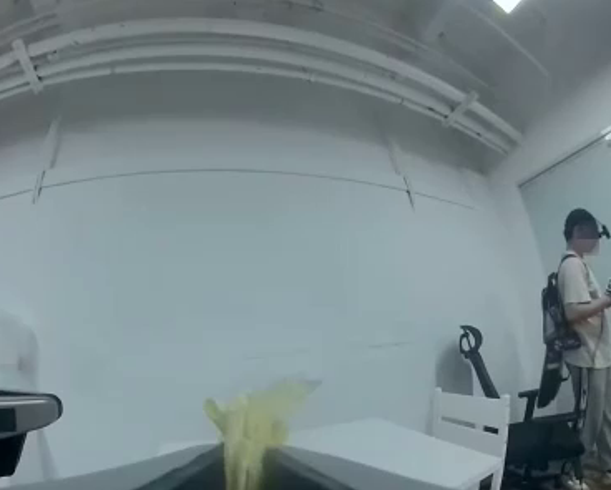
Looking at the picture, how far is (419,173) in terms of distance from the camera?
7.109ft

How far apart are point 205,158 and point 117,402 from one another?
144.9 centimetres

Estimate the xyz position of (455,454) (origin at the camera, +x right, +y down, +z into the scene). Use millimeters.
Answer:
(465, 543, 521)

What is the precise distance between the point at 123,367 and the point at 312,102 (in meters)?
2.29

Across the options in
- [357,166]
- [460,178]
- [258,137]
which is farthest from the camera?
[460,178]

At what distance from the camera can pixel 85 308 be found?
2.989ft

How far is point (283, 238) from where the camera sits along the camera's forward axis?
4.719 feet

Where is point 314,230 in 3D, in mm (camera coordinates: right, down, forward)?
(54, -89, 1535)

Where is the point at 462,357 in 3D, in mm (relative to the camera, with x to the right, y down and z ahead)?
(1172, 733, 1610)

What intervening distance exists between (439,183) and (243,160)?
166.7cm

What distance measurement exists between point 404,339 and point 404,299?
0.829 ft

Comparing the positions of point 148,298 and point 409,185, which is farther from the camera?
point 409,185

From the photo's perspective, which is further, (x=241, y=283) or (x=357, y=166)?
(x=357, y=166)

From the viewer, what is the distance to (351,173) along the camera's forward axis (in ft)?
6.05

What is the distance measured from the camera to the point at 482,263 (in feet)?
6.78

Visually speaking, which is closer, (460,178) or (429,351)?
(429,351)

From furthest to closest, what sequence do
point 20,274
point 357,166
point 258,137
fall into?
point 357,166
point 258,137
point 20,274

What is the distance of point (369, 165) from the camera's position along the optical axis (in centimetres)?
197.6

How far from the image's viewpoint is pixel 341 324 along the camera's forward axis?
1.35 meters

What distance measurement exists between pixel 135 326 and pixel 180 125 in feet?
4.36

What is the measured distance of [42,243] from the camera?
0.94 meters

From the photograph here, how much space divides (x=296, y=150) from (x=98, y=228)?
132.5 centimetres

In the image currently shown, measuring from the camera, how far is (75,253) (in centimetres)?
99.6
